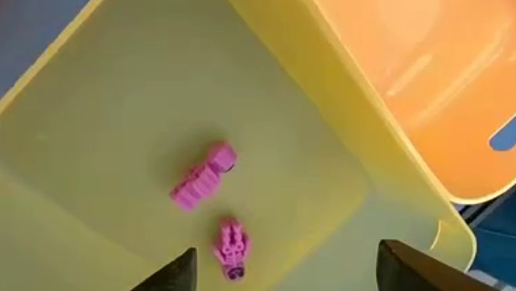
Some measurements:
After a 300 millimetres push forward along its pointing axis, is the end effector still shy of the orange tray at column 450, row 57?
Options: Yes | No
No
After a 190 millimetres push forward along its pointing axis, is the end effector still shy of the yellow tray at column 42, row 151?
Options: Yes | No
No
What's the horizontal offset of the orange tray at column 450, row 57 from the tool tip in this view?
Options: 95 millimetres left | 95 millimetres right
95 millimetres right
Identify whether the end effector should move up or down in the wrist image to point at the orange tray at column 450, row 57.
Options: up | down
up
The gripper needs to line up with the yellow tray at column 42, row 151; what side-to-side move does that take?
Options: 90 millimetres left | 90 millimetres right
90 millimetres left
